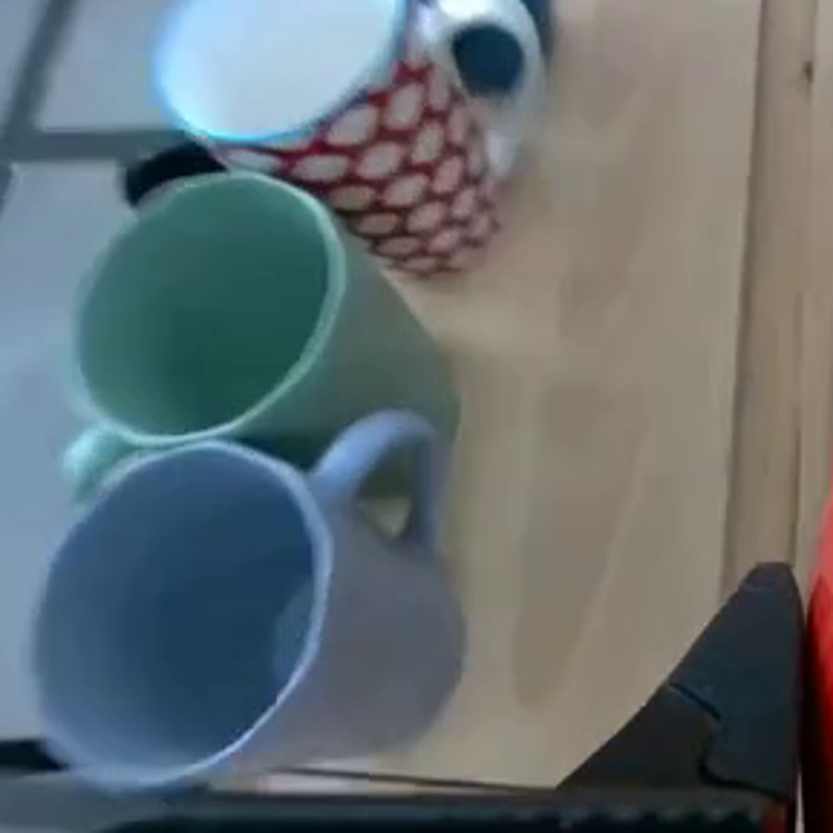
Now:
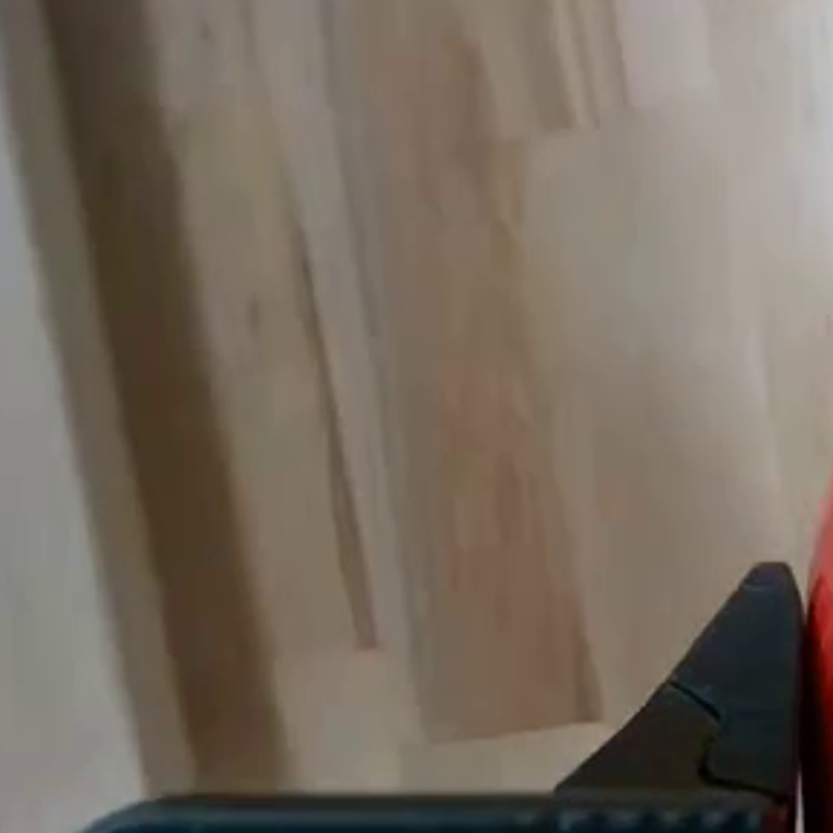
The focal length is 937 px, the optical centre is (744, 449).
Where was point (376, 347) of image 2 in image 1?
[827, 498]
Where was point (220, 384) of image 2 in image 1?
[739, 501]
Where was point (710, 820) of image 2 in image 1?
on the gripper
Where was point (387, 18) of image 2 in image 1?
out of view
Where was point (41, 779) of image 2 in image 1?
[664, 649]
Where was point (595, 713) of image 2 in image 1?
out of view
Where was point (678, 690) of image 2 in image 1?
on the gripper
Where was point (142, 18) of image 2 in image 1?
[745, 327]
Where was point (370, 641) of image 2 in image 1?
hidden
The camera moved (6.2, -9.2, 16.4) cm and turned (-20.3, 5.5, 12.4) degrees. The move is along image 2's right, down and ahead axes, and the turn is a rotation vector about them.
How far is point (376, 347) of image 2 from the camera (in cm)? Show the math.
In image 1: (827, 498)
Lens distortion: small
Corrected for the turn = (827, 498) rotated by (20.3, -5.5, -12.4) degrees = (710, 150)
Disparity in x = 710 - 376 = 334 px
Pixels from centre = 710 - 744 = -34 px
Depth = (focal length * move right - pixels from centre * move ahead) / disparity = (937 * 6.2 - (-34) * 16.4) / 334 = (5809.4 - (-557.6)) / 334 = 6367 / 334 = 19.1 cm
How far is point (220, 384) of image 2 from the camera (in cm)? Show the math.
In image 1: (739, 501)
Lens distortion: small
Corrected for the turn = (739, 501) rotated by (20.3, -5.5, -12.4) degrees = (621, 172)
Disparity in x = 621 - 220 = 401 px
Pixels from centre = 621 - 744 = -123 px
Depth = (focal length * move right - pixels from centre * move ahead) / disparity = (937 * 6.2 - (-123) * 16.4) / 401 = (5809.4 - (-2017.2)) / 401 = 7826.6 / 401 = 19.5 cm
